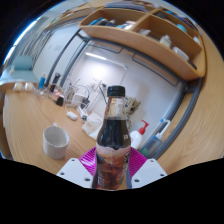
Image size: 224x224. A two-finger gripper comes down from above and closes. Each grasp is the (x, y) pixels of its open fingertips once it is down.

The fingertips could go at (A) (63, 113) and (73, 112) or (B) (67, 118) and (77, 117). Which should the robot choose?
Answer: B

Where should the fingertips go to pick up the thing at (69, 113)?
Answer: [[66, 117], [77, 117]]

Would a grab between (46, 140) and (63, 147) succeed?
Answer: No

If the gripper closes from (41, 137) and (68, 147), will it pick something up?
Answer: Yes

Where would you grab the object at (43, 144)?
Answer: [[42, 137], [68, 145]]

